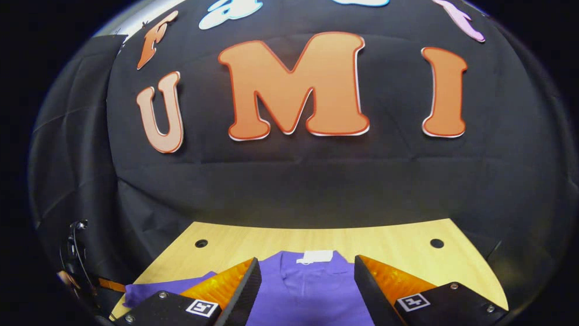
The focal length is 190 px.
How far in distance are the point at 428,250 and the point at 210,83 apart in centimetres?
86.9

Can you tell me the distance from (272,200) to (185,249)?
40.8 cm

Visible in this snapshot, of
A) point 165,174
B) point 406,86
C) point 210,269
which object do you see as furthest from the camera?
point 165,174

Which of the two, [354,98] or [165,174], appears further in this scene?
[165,174]

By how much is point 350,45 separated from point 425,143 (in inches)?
13.57

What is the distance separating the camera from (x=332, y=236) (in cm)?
59.8

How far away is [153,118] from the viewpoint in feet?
1.695

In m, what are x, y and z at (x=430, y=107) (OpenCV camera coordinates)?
(0.353, -0.176, 0.360)

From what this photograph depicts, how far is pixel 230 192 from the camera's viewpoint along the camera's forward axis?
2.009ft

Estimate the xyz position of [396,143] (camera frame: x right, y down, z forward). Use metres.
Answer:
(0.276, -0.064, 0.434)

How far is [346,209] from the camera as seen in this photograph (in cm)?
57.7

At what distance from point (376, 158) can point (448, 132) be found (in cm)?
24.0

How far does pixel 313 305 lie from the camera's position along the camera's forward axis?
0.305 meters

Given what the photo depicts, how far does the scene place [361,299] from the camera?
0.300 metres

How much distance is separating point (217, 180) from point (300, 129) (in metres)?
0.338

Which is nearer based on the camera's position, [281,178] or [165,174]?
[281,178]

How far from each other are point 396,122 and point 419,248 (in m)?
0.456

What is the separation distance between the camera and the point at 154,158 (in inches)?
23.38

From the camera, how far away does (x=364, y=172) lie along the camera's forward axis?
495mm

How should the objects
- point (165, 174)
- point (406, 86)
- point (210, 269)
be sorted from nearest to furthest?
1. point (406, 86)
2. point (210, 269)
3. point (165, 174)

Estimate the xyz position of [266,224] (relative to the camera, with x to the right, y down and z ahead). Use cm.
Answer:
(-9.1, 26.4, 67.6)

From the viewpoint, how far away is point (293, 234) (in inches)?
25.19
